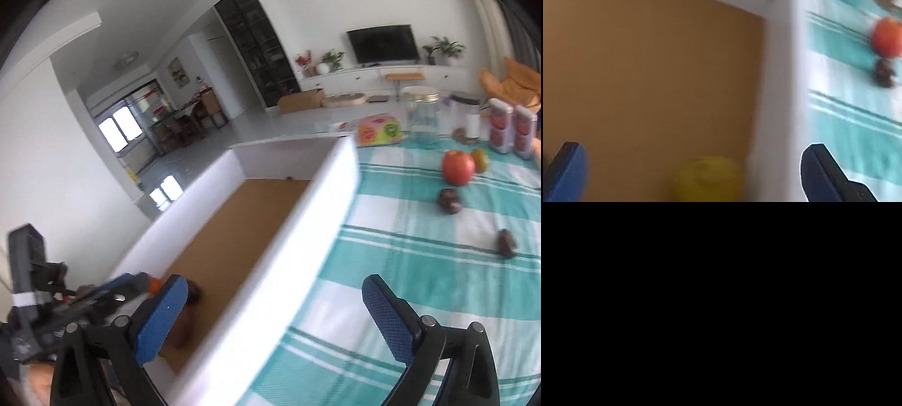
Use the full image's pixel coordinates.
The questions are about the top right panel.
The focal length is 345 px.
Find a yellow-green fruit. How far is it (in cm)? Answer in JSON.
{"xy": [709, 188], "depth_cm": 21.4}
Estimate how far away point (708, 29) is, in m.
0.400
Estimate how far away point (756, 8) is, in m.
0.442
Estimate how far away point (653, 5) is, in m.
0.406
